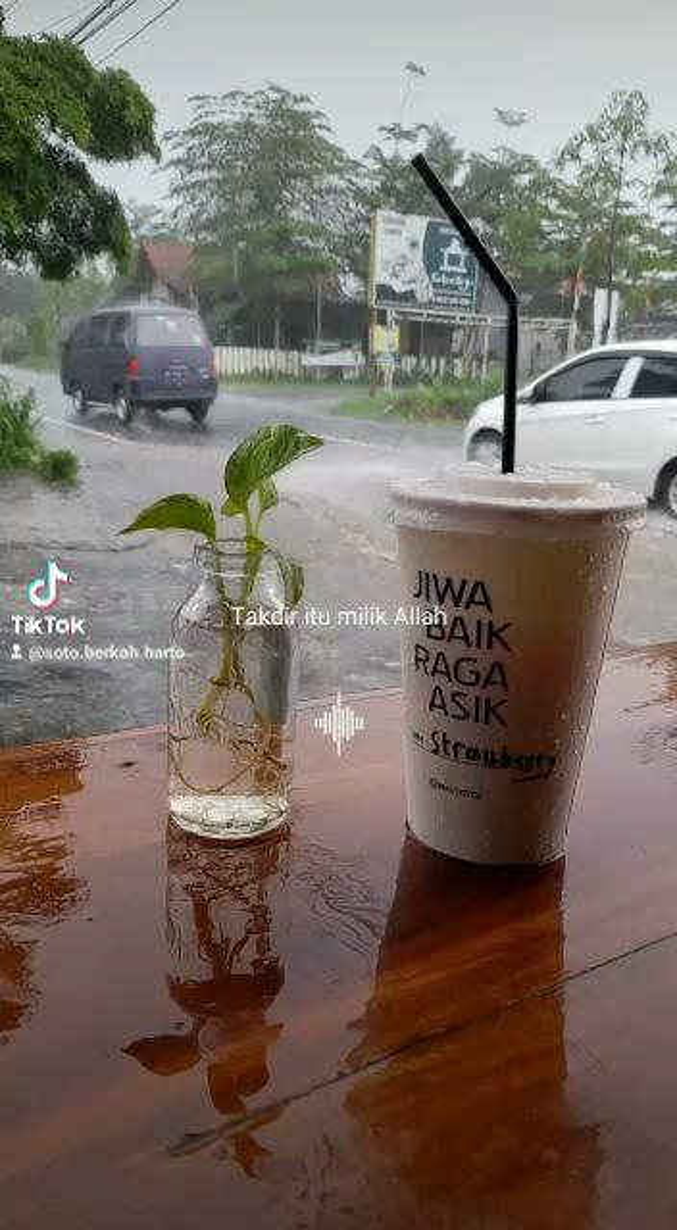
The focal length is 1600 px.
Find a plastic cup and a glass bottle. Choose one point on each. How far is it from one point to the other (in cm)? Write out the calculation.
Plastic cup: pixel (502, 650), depth: about 58.1 cm
Glass bottle: pixel (231, 698), depth: about 64.7 cm
Gap in the image plane: about 10.5 cm
Depth gap = 64.7 - 58.1 = 6.6 cm
Distance = sqrt(gap in the image plane^2 + depth gap^2) = sqrt(10.5^2 + 6.6^2) = 12.4 cm
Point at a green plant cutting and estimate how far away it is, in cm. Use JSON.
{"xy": [252, 510], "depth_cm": 66.9}
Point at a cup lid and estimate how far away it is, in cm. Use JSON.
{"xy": [512, 496], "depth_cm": 57.4}
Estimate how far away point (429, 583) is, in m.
0.591
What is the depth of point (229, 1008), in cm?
51.3
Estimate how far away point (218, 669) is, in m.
0.643
